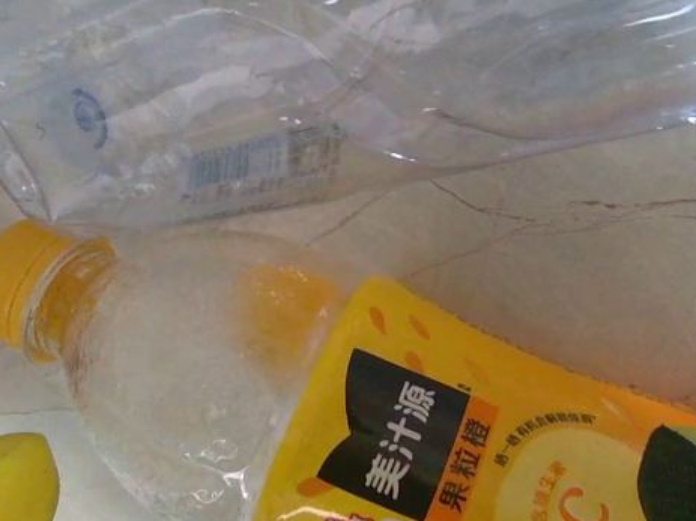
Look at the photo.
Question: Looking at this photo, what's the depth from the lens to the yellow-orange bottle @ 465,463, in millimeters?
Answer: 97

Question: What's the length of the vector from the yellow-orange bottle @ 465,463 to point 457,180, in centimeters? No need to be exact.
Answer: 6

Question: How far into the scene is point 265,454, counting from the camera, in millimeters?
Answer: 102

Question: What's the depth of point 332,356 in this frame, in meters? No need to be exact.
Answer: 0.10

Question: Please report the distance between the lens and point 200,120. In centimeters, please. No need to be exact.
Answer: 11

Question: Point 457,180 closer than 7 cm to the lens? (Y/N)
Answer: N

